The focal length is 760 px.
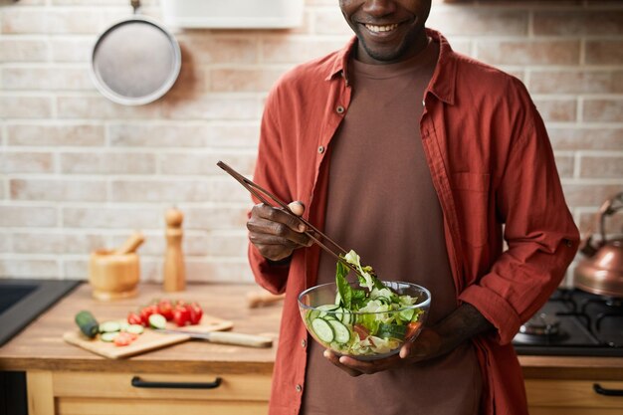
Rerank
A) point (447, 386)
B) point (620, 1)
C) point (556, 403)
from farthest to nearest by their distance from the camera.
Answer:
point (620, 1) → point (556, 403) → point (447, 386)

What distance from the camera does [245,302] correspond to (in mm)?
2199

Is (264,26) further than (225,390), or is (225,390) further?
(264,26)

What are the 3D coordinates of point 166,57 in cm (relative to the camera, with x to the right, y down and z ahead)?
(-43, -45, 225)

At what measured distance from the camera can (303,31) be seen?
2256mm

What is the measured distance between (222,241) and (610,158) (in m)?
1.20

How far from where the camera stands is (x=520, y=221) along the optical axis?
4.92ft

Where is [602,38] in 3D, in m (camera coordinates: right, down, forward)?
(0.85, -0.49, 2.21)

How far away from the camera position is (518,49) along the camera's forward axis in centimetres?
223

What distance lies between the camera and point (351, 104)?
5.10ft

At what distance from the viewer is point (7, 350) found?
1786mm

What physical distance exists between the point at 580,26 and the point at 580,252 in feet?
2.16

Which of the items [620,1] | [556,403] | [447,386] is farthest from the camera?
[620,1]

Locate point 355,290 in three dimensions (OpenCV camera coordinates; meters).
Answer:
(0.08, 0.16, 1.44)

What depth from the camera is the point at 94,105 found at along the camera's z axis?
91.4 inches

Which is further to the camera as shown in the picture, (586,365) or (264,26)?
(264,26)

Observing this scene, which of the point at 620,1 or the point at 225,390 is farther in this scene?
the point at 620,1

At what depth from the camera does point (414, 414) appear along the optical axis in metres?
1.47

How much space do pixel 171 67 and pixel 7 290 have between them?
0.84 metres

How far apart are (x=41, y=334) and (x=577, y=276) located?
4.58 ft

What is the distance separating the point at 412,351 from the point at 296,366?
31 cm

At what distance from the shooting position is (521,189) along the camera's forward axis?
4.90 feet

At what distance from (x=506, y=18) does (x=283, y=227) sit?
117 cm
